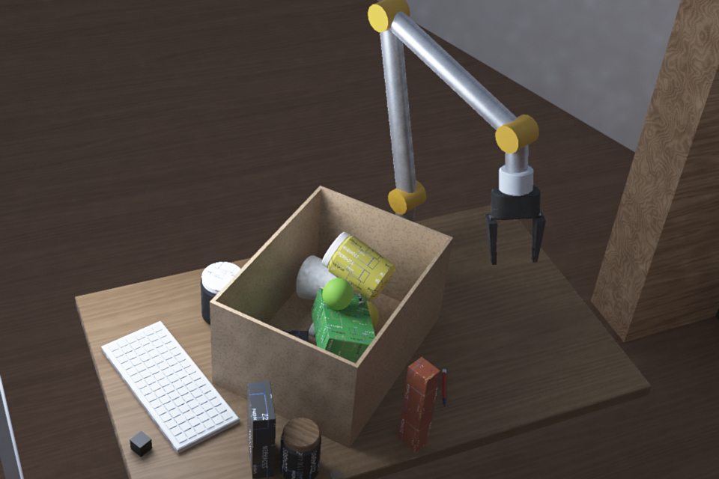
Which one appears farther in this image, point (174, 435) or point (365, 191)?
point (365, 191)

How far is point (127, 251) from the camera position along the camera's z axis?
12.101ft

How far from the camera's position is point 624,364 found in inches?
84.61

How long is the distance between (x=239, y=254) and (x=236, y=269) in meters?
1.611

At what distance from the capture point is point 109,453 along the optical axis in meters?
3.041

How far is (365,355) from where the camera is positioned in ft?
5.964

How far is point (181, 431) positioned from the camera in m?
1.921

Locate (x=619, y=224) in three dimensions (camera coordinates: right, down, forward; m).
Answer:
(0.836, -0.049, 3.404)

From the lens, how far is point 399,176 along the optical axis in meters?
2.227

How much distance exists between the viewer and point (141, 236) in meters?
3.755

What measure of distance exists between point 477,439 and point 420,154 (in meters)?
2.375

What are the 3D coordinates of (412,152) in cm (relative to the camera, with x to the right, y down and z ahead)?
(11.0, -18.2, 221.0)

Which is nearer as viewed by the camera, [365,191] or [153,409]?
[153,409]

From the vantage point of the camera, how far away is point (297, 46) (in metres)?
4.806

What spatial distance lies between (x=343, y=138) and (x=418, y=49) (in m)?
2.263

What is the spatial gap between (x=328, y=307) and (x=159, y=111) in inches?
99.95
